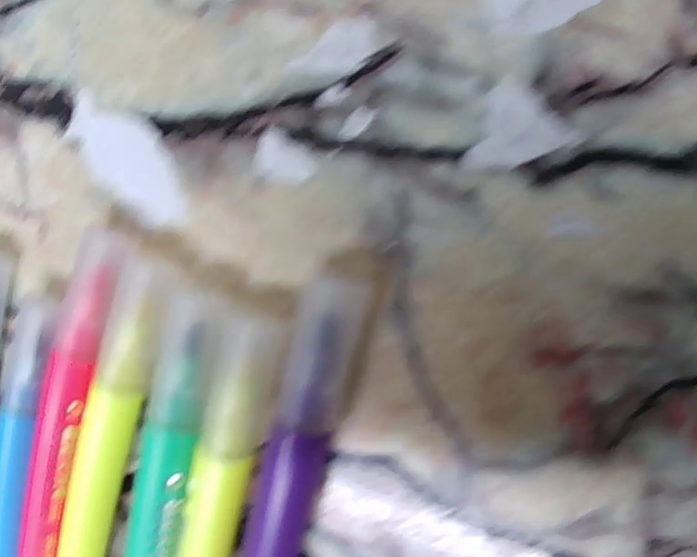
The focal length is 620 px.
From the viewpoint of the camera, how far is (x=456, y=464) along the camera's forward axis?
141mm

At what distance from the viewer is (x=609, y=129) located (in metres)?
0.126

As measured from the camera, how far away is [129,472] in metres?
0.164

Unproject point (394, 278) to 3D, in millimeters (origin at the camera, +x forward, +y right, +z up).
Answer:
(141, 11, 0)

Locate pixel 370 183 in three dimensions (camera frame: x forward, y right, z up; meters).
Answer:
(0.141, 0.005, 0.022)

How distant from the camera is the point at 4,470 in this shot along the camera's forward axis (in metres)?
0.163

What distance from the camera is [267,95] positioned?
0.478ft

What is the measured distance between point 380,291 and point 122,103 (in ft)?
0.288

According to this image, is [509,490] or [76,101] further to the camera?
[76,101]

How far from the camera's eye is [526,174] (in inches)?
5.20

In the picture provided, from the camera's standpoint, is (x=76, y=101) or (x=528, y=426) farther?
(x=76, y=101)

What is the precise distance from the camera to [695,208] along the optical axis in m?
0.123

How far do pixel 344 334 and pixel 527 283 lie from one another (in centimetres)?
4.4

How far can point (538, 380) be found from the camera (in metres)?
0.135

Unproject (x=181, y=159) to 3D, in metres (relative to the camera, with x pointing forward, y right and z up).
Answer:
(0.153, -0.043, 0.031)

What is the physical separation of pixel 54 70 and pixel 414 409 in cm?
14.2

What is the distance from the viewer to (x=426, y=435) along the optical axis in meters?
0.143

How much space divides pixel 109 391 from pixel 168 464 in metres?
0.025

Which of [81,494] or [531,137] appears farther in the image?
[81,494]

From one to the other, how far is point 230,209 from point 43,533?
119 mm

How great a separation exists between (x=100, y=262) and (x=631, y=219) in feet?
0.435
